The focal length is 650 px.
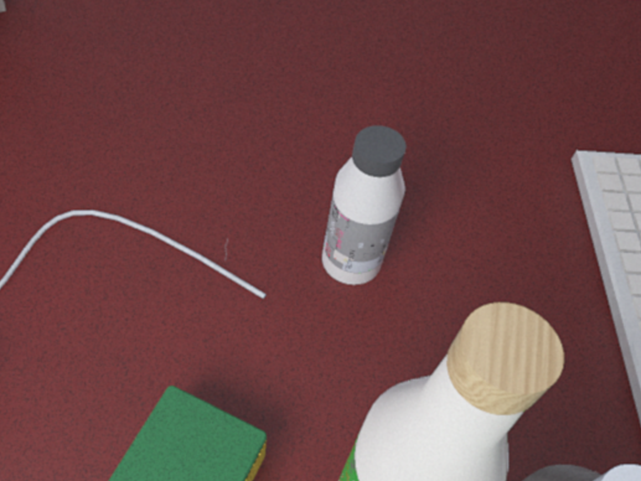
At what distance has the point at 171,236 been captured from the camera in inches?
19.24

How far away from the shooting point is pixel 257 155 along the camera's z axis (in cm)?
54.4

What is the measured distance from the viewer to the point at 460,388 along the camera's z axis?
204mm

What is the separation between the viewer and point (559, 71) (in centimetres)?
64.0

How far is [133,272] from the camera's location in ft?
1.532

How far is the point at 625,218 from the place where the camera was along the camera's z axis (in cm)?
51.9

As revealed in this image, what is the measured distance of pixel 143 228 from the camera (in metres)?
0.486
